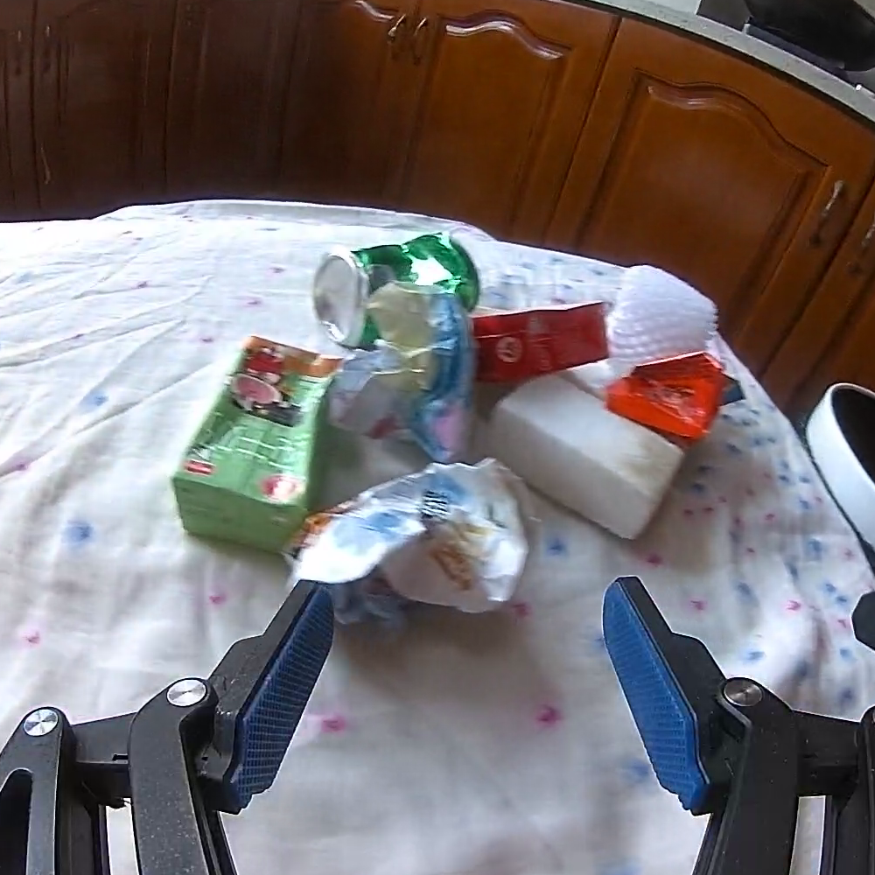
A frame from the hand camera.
[request] Would a gripper entering from the right border of the photo reach the green packet seen at column 243, row 480 sooner than one entering from the left border?
[reply] No.
[request] In standard image pixel coordinates, would the check x(the white soft block seen at column 588, row 457) < x(the green packet seen at column 243, row 480) pass?
[reply] No.
